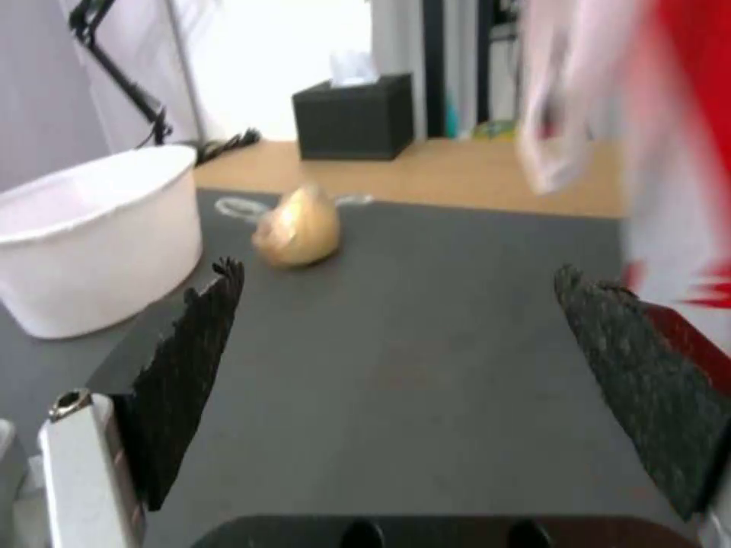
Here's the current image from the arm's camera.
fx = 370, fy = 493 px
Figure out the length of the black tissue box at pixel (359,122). 22.2 cm
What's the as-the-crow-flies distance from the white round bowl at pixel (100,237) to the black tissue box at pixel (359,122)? 43.5 cm
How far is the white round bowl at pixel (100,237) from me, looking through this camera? 32.4 cm
